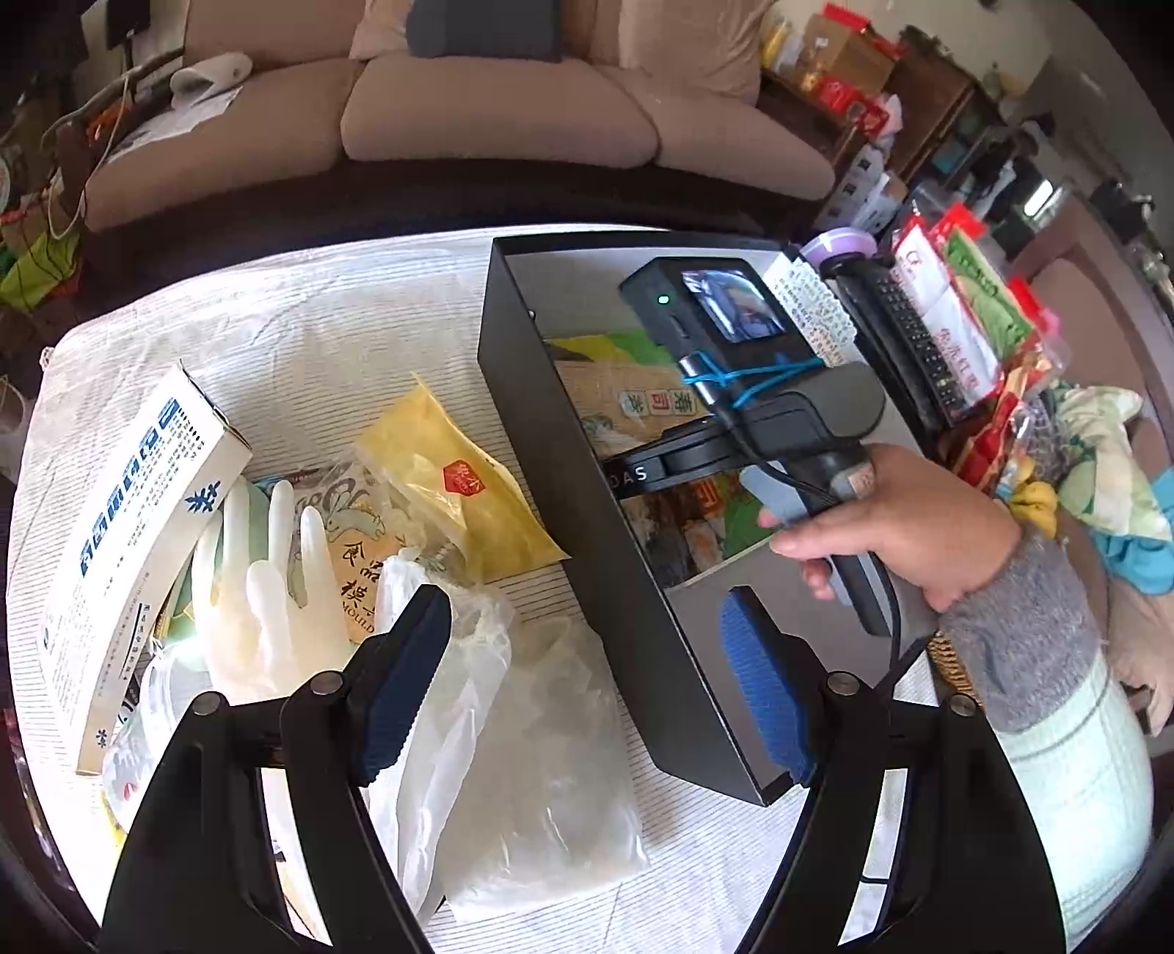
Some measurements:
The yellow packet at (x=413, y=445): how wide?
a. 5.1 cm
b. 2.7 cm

a

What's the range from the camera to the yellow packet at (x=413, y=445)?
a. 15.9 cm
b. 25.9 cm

b

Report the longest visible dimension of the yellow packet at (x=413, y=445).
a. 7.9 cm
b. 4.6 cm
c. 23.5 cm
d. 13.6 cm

d

